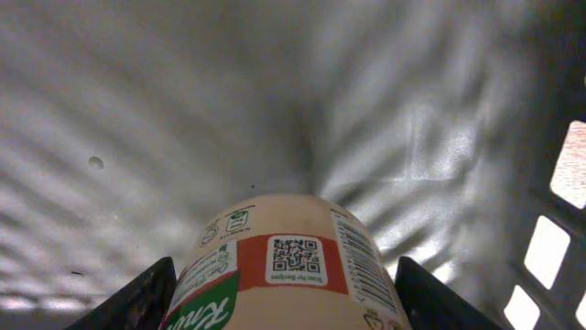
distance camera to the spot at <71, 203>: 14.9 centimeters
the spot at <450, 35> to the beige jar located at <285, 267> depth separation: 3.9 centimeters
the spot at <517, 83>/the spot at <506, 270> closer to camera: the spot at <517, 83>
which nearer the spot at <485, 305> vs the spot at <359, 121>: the spot at <359, 121>
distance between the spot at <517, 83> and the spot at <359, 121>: 5.6 centimeters
